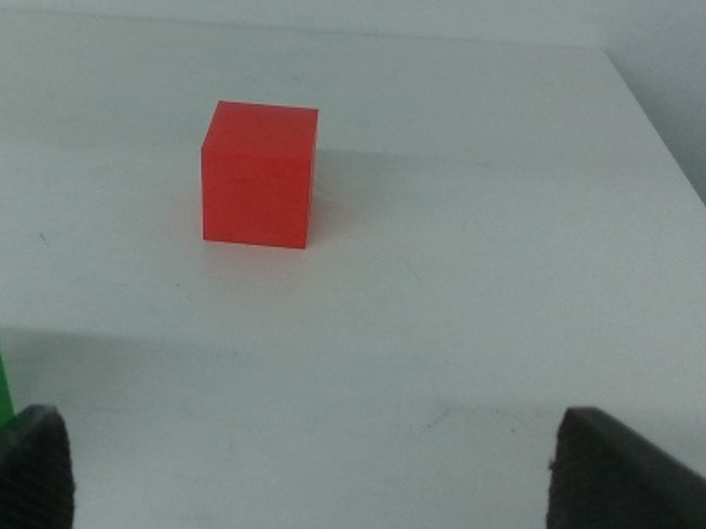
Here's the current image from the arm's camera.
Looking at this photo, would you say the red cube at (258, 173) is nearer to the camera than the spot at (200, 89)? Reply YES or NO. YES
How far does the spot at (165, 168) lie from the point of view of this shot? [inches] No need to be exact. 17 in
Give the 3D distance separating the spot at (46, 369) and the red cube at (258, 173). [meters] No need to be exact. 0.12 m
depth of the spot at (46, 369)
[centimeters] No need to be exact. 30 cm
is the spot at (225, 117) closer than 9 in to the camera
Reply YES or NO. NO
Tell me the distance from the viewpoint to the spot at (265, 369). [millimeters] 314 mm
